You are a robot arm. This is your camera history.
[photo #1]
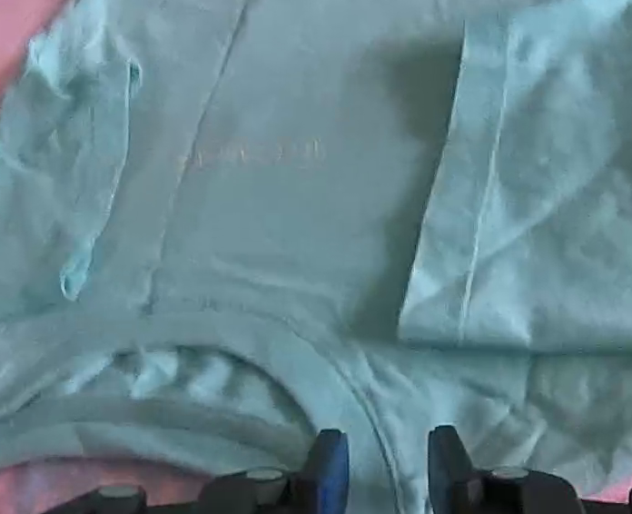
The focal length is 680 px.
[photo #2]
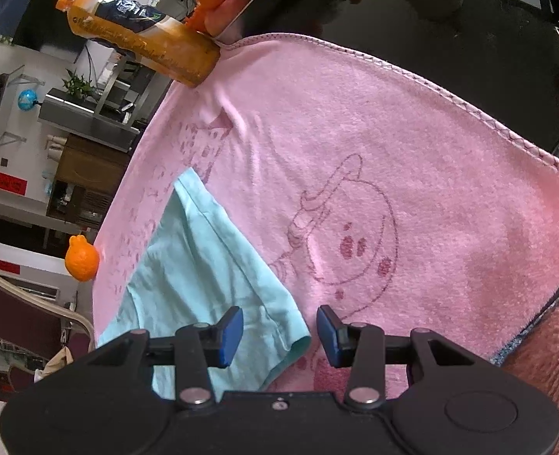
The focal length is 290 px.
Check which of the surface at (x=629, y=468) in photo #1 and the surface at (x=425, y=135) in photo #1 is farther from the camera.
surface at (x=425, y=135) in photo #1

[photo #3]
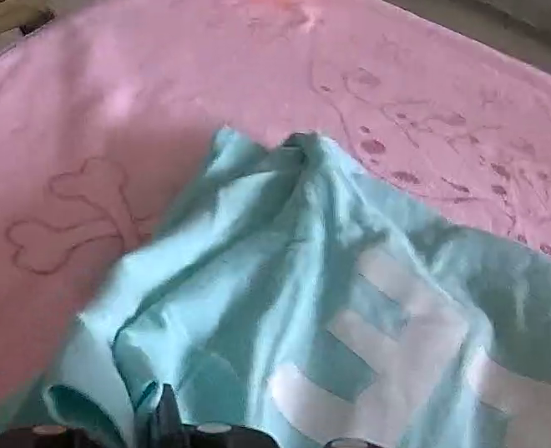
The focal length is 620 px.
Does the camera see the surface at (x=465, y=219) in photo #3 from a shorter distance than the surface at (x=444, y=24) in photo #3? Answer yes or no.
Yes.

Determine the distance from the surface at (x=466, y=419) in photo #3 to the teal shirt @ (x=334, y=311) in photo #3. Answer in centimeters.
5.9

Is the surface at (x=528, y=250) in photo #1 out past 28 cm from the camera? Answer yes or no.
No.

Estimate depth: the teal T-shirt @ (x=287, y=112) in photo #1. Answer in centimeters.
28.4

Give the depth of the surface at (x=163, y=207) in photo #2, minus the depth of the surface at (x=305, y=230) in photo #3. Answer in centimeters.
15.2

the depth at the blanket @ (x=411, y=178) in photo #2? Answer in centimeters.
14.5

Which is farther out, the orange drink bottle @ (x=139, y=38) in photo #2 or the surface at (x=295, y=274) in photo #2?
orange drink bottle @ (x=139, y=38) in photo #2

